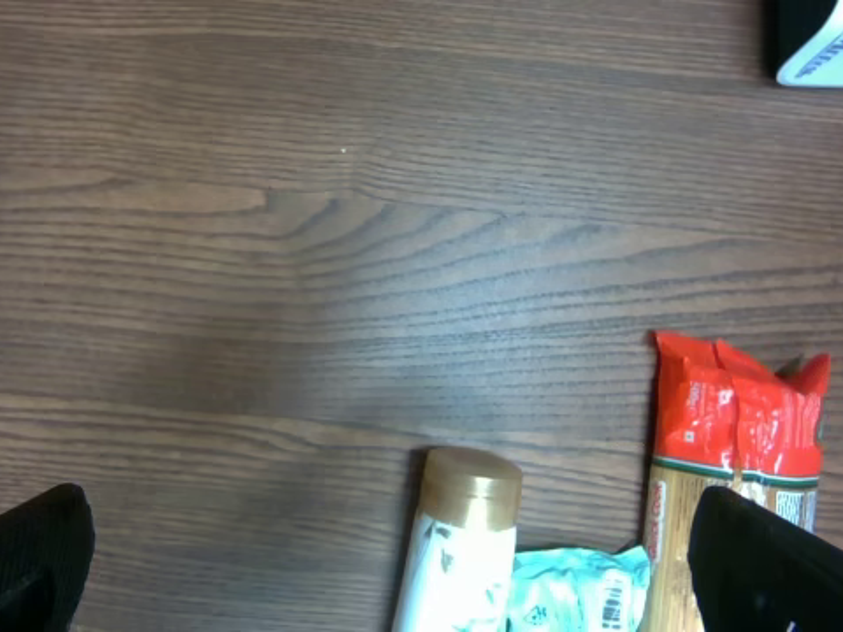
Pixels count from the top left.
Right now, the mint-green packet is 0.233 m from the gripper tips.
